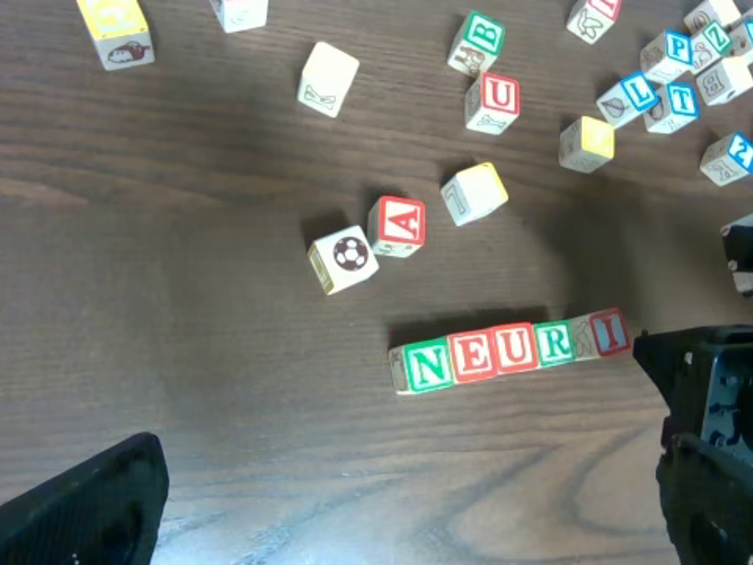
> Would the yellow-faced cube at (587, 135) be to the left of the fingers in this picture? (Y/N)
N.
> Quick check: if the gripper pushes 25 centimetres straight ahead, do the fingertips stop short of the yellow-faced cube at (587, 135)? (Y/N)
Y.
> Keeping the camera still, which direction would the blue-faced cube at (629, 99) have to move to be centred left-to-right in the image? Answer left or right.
left
